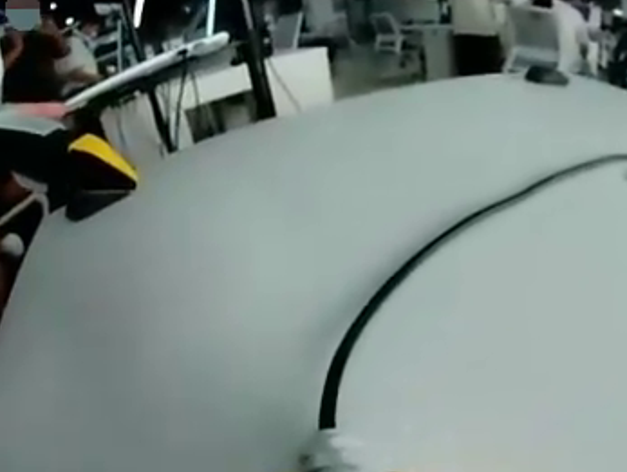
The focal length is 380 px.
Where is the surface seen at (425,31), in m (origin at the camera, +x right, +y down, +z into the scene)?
(1.123, -2.168, 3.493)

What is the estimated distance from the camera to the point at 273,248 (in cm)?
26.0

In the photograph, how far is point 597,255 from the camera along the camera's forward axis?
19.6cm

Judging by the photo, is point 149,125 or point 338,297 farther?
point 149,125

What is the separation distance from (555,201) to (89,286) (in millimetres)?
373

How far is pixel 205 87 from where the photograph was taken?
172.5 cm

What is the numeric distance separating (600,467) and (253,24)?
2.495 ft

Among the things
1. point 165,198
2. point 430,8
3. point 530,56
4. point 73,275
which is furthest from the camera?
point 430,8

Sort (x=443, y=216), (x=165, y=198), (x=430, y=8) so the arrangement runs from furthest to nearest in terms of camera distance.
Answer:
(x=430, y=8) > (x=165, y=198) > (x=443, y=216)

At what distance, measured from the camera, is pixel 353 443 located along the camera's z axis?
0.356 ft

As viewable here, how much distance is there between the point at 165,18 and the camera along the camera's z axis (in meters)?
3.741

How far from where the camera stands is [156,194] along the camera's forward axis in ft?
1.327

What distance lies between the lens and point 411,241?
0.240m

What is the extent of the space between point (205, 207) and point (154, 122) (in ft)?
4.781

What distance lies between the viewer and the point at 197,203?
355mm

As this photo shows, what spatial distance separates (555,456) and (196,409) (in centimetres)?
15.5

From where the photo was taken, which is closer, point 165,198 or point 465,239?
point 465,239

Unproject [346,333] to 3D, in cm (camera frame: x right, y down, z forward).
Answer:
(1.5, 4.6, 17.5)

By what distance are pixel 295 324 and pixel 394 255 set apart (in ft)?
0.251

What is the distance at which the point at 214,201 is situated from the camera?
35.1 cm

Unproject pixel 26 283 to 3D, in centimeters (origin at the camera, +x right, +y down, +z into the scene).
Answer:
(-28.9, 3.5, 30.6)

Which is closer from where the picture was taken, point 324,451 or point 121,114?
point 324,451

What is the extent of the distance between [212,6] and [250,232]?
39.8 cm
